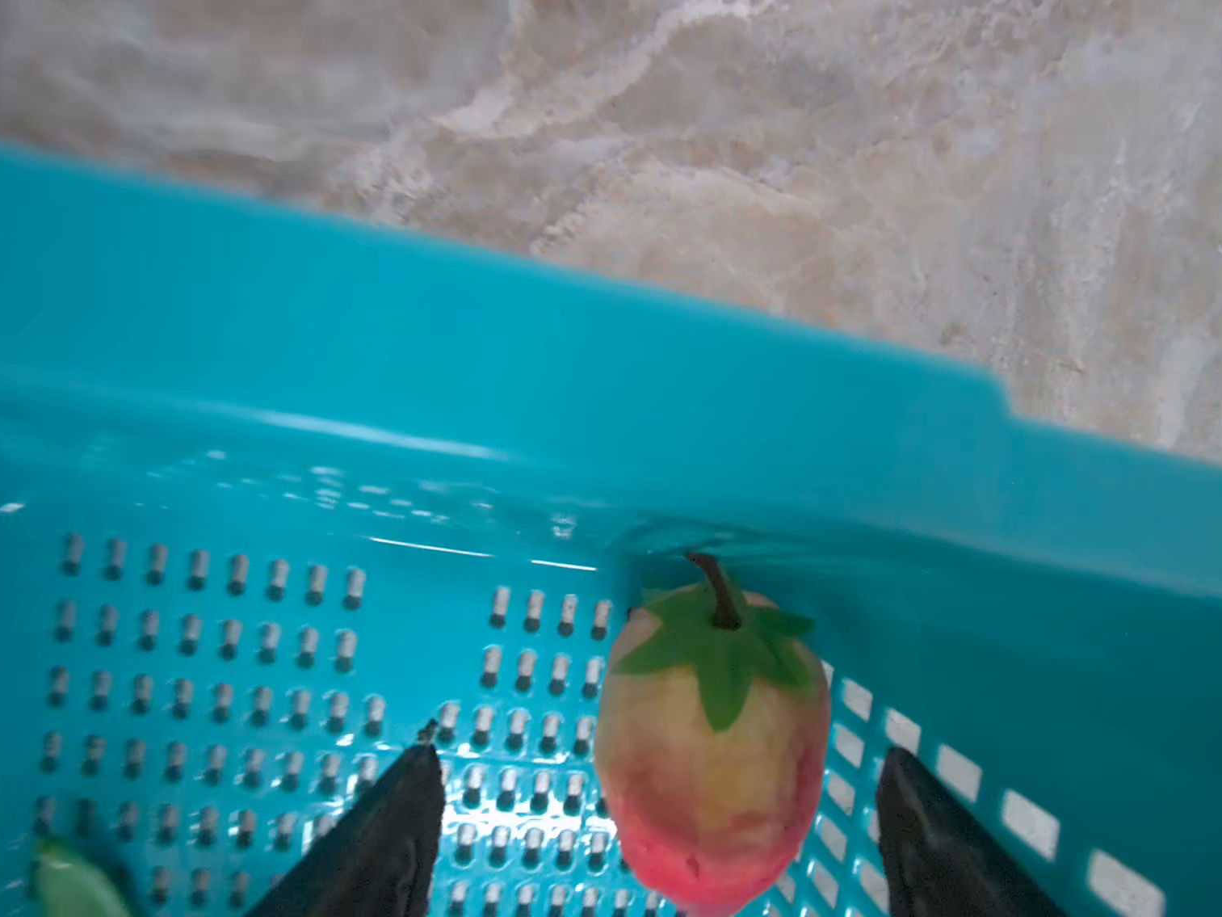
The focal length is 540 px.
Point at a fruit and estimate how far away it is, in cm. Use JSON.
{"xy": [712, 754], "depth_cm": 9.8}
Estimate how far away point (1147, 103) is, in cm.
16.3
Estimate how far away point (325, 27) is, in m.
0.127
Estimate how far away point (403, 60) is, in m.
0.131
